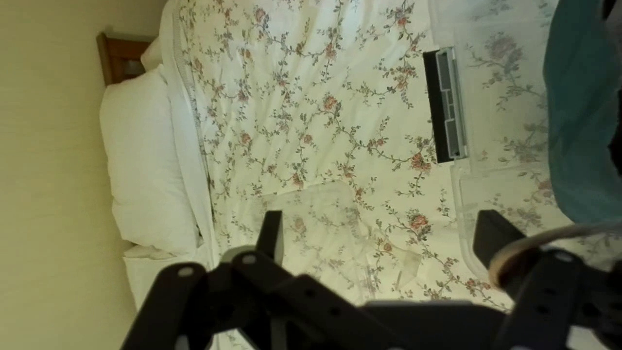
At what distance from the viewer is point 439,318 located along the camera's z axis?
9.1 centimetres

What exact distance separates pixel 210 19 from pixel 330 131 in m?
0.56

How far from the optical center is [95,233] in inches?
56.63

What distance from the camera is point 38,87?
130.6 cm

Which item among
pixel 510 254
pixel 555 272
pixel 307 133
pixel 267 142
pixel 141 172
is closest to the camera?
pixel 555 272

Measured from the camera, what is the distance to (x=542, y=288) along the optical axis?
93mm

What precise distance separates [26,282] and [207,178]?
77.3cm

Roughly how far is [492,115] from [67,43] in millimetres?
1511

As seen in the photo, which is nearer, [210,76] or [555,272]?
[555,272]

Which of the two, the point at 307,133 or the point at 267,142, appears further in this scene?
the point at 267,142

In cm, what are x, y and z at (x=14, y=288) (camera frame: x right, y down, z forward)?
(-106.6, 39.6, 127.0)

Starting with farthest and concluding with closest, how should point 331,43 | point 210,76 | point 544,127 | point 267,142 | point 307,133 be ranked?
point 210,76
point 267,142
point 307,133
point 331,43
point 544,127

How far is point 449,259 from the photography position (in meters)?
0.67

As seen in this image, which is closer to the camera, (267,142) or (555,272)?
(555,272)

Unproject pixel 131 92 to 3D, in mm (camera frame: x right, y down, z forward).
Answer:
(-634, -300, 1245)

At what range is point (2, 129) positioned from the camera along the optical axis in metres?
1.24

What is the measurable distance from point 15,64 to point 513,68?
1.55m

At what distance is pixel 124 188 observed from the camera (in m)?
1.30

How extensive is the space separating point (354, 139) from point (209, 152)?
1.990 feet

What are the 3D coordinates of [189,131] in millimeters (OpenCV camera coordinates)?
(-421, -159, 1208)

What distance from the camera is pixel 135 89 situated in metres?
1.24

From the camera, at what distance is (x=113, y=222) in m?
1.48

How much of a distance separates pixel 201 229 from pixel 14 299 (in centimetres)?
70.9
